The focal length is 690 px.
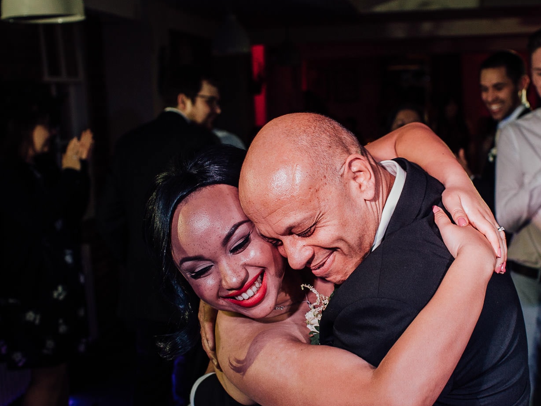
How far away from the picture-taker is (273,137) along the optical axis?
1.21m

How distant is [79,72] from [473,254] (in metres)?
4.91

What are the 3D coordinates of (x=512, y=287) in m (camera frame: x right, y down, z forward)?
(0.48, 0.17, 1.33)

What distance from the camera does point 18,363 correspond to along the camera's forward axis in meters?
3.13

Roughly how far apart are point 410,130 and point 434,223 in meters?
0.53

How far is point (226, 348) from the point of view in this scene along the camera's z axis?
1.48 meters

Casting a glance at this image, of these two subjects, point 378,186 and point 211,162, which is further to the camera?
point 211,162

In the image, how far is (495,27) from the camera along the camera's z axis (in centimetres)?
1016

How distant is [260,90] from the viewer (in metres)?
9.97

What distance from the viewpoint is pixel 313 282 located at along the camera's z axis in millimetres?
1597

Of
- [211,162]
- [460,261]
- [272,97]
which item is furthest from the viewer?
[272,97]

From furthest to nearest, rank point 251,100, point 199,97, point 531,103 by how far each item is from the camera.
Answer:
point 531,103
point 251,100
point 199,97

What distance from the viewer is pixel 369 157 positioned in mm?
1275

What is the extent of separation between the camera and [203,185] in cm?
149

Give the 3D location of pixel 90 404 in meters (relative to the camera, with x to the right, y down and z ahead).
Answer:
(-1.11, 1.25, 4.28)

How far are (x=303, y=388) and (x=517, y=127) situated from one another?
2.08 meters

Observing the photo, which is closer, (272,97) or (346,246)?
(346,246)

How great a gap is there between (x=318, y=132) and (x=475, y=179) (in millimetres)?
2453

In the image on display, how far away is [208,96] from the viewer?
3430 millimetres

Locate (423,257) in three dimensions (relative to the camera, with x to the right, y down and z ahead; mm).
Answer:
(272, 97, 1204)

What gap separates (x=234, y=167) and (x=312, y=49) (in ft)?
35.8

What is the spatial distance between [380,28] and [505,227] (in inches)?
303
